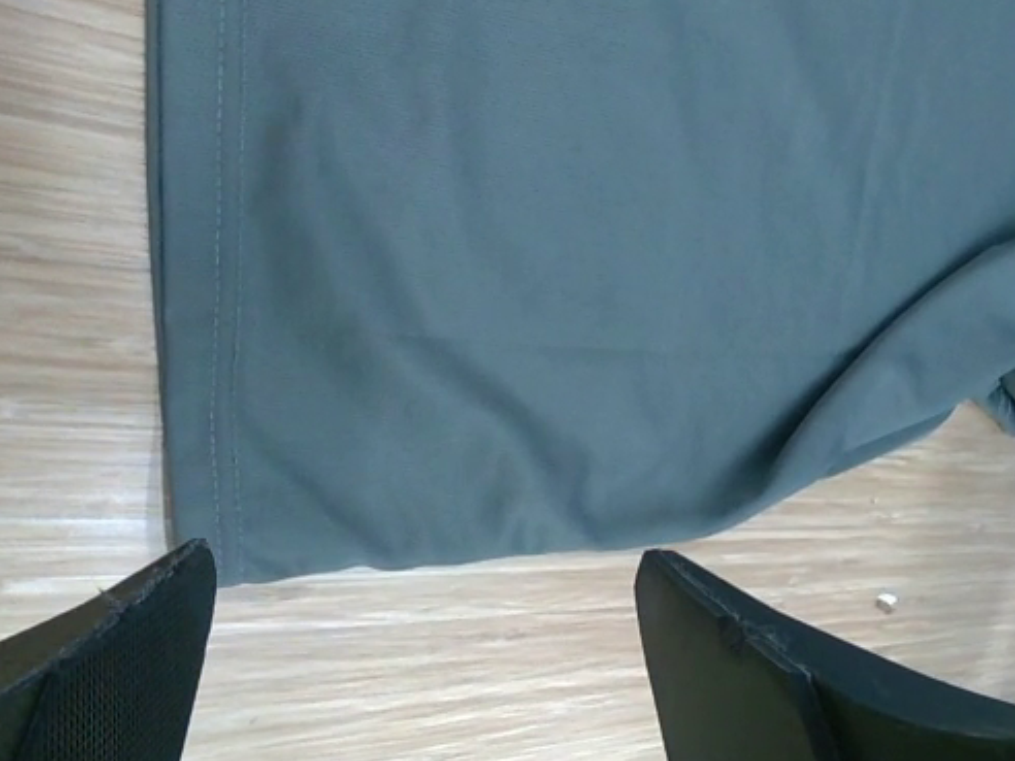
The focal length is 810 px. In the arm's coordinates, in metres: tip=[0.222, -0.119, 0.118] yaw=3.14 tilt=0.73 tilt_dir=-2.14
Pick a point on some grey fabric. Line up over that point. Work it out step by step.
Grey fabric: pixel (537, 244)
Where the gripper would land: (281, 432)
Error right in the image ≈ 0.085 m
Error up in the image ≈ 0.053 m
Image right, in the arm's axes = (cos(yaw), sin(yaw)) = (cos(3.14), sin(3.14)) = (-1.000, 0.002)
Image up, in the arm's axes = (-sin(yaw), cos(yaw)) = (-0.002, -1.000)
Move = error right · image right + error up · image up = 0.085 · (-1.000, 0.002) + 0.053 · (-0.002, -1.000) = (-0.085, -0.053) m
Goal = tip + move = (0.222, -0.119) + (-0.085, -0.053) = (0.137, -0.172) m
Length of the move = √((-0.085)² + (-0.053)²) = 0.100 m
Lined up already (within 0.02 m)? 0.100 ≥ 0.02, so no
